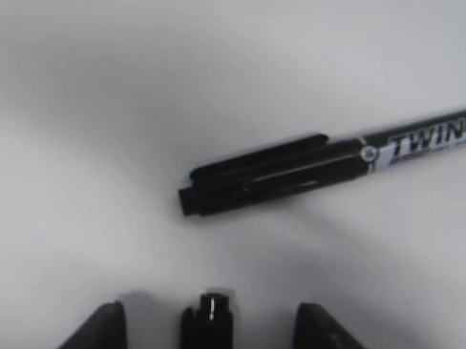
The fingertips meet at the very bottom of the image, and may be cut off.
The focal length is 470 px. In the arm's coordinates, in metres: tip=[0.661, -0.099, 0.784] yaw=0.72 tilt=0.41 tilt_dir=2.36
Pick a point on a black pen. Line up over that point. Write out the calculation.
Black pen: at (311, 162)
Going straight down, the gripper lands at: (207, 336)
Error right in the image ≈ 0.027 m
Error up in the image ≈ 0.046 m
Image right, in the arm's axes = (cos(yaw), sin(yaw)) = (cos(0.72), sin(0.72)) = (0.752, 0.659)
Image up, in the arm's axes = (-sin(yaw), cos(yaw)) = (-0.659, 0.752)
Move = error right × image right + error up × image up = 0.027 × (0.752, 0.659) + 0.046 × (-0.659, 0.752) = (-0.010, 0.052) m
Goal = tip + move = (0.661, -0.099) + (-0.010, 0.052) = (0.651, -0.047) m
Distance to move = √((-0.010)² + 0.052²) = 0.053 m
Lined up to begin with (within 0.02 m)? 0.053 ≥ 0.02, so no
